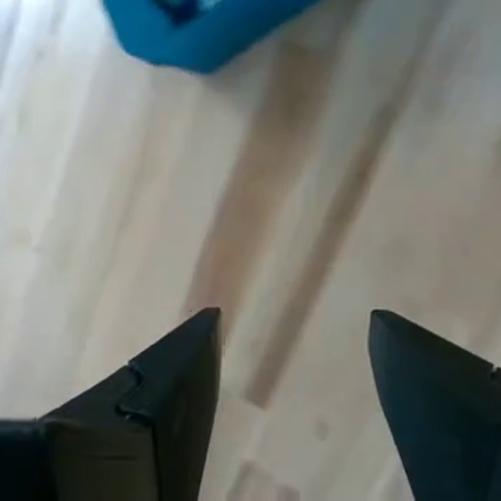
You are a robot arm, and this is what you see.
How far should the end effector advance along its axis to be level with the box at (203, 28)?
0.17 metres forward.
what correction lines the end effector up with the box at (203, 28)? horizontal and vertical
You'd go 0.04 metres to the left and 0.09 metres up.
